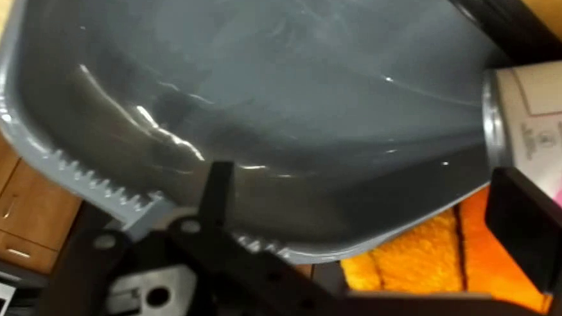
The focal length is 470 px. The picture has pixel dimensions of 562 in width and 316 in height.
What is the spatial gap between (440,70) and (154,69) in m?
0.145

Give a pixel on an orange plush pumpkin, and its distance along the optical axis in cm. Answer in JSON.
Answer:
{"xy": [416, 252], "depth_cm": 25.0}

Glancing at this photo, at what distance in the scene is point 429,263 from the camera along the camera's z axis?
247 millimetres

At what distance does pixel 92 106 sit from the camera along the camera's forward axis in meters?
0.246

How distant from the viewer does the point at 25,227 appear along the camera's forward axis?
1832 mm

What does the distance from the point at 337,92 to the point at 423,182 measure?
65mm

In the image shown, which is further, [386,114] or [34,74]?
[386,114]

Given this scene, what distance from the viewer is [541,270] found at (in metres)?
0.133

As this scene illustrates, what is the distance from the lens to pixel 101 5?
0.216 meters

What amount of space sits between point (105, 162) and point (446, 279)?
0.181 meters

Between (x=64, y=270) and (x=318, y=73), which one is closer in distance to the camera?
(x=64, y=270)

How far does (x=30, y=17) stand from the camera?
0.558 ft

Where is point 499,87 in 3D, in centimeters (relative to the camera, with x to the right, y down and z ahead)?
(8.6, -2.8, 18.6)

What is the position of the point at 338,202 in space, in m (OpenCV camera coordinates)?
(0.033, 0.026, 0.276)

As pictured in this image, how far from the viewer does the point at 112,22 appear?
22.5 centimetres

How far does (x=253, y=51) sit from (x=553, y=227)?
152 millimetres

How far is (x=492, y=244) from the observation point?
0.795 ft

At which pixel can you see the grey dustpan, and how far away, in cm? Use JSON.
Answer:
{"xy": [249, 40], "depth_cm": 22.5}

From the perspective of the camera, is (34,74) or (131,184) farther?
(131,184)
